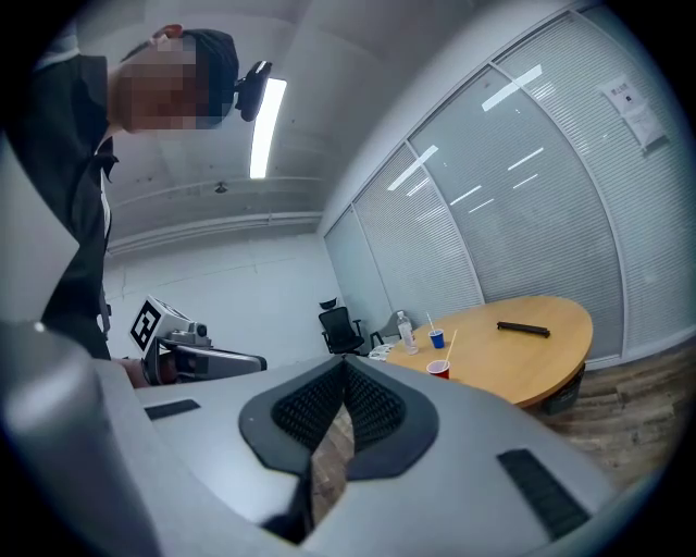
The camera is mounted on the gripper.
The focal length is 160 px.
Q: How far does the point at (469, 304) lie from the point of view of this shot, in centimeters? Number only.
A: 124
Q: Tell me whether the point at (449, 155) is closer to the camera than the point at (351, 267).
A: yes
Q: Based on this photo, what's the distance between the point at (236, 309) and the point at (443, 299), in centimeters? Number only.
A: 300
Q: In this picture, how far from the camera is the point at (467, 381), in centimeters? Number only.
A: 40
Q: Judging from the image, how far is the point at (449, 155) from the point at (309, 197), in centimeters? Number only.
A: 285
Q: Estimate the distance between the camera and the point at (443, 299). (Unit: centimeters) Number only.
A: 145
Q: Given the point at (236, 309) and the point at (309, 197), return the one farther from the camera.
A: point at (309, 197)
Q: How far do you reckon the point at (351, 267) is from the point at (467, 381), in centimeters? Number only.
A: 233
